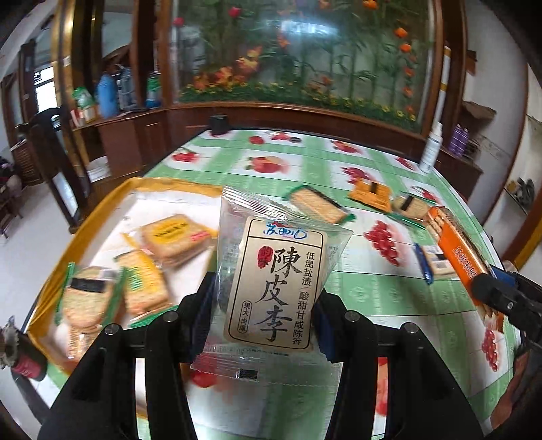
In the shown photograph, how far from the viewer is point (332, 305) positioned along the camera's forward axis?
8.5 centimetres

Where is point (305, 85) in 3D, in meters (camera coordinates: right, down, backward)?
(0.272, -0.833, -1.060)

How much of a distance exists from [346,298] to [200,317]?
17.7 cm

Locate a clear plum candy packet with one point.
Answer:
(274, 281)

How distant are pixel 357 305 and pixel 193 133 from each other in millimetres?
1404

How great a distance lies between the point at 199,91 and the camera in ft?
3.707

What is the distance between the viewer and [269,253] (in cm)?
9.5

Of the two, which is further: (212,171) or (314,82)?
(314,82)

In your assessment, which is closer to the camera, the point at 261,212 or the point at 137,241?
the point at 261,212

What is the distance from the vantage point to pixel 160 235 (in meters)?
0.220

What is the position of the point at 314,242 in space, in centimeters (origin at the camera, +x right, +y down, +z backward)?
(2.6, 1.0, -9.7)

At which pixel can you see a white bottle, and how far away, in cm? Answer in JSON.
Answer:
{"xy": [431, 149], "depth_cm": 44.7}

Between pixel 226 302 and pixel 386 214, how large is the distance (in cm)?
33.0

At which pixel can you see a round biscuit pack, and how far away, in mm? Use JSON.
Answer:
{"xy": [411, 205], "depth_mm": 303}

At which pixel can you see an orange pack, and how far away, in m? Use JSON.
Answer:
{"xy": [370, 195], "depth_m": 0.320}

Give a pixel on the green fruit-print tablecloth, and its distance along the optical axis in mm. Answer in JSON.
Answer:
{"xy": [372, 288], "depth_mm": 212}

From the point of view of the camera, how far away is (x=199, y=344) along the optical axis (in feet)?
0.243

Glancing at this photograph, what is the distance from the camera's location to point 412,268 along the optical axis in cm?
23.1

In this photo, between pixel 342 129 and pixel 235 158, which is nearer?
pixel 235 158

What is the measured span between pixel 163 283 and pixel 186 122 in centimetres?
133.4

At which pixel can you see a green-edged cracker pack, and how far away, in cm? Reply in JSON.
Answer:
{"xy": [318, 205], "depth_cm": 29.7}

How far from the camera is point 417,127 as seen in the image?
3.283 ft

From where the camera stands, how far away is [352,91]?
1.027 m
